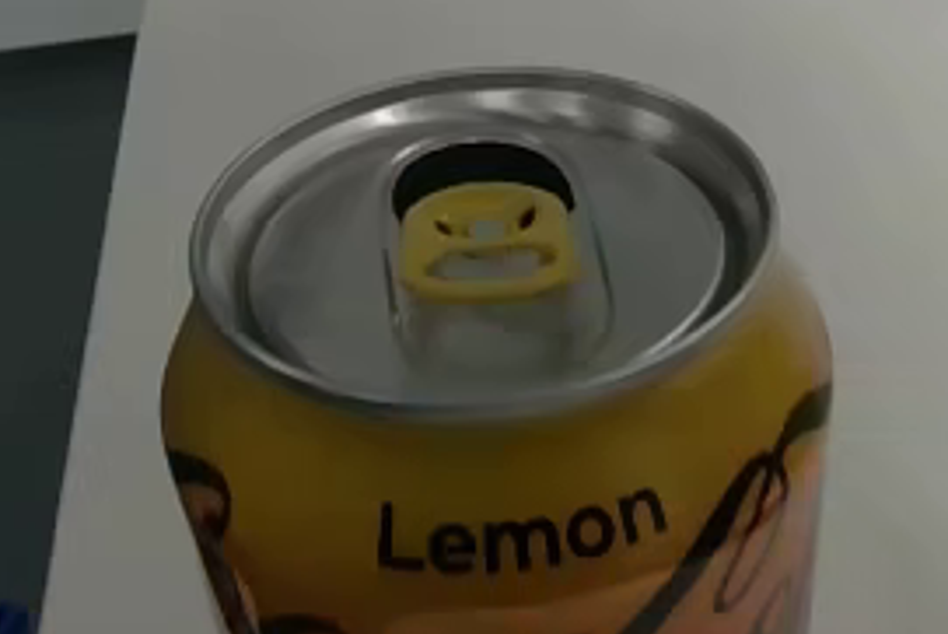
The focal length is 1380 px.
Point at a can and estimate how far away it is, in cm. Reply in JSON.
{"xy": [498, 495], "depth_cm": 11.0}
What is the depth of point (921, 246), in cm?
32.4
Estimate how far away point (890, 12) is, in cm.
42.6
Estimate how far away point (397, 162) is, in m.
0.142
